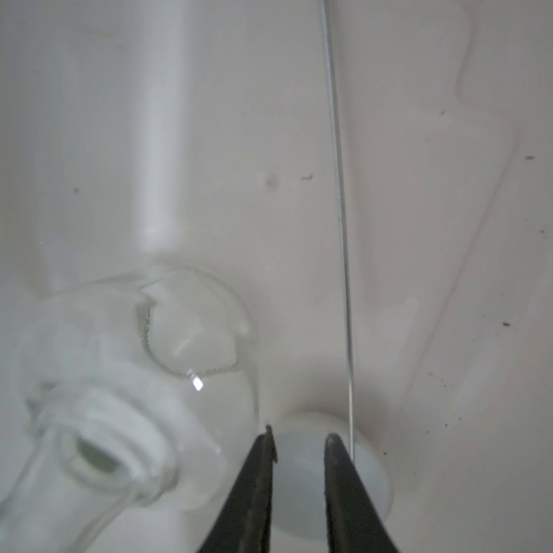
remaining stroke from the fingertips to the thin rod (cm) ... 3.7
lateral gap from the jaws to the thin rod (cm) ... right 0.8
